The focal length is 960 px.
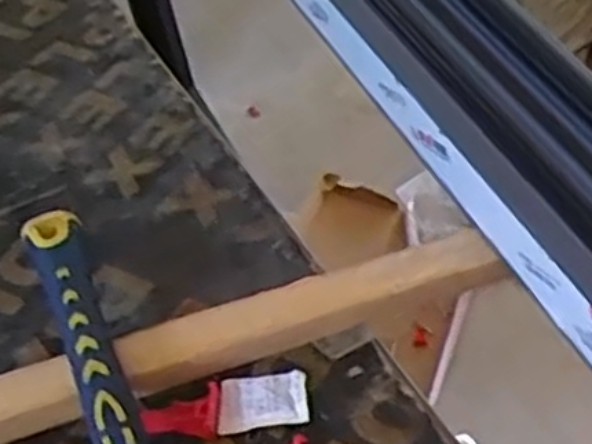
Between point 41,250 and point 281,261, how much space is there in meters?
0.112

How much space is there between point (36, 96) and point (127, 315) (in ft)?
0.614

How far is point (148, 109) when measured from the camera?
1.916ft

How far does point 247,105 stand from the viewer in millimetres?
1988

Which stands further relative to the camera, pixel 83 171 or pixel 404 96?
pixel 83 171

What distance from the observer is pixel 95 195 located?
21.23 inches

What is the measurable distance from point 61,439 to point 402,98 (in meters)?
0.226

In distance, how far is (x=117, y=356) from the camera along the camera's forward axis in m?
0.424

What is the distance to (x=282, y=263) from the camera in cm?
48.0

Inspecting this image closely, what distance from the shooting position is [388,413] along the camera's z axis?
407 mm

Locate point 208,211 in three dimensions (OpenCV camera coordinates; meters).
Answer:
(-0.045, -0.005, 0.511)

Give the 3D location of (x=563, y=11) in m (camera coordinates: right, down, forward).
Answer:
(0.519, -0.407, 1.845)

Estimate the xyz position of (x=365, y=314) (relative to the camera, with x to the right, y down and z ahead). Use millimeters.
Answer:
(32, 42, 434)

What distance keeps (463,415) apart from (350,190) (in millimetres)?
530

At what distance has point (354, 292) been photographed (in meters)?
0.434

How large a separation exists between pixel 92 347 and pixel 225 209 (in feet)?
0.401

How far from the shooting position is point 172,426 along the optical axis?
16.43 inches

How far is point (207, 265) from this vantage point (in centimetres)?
47.9
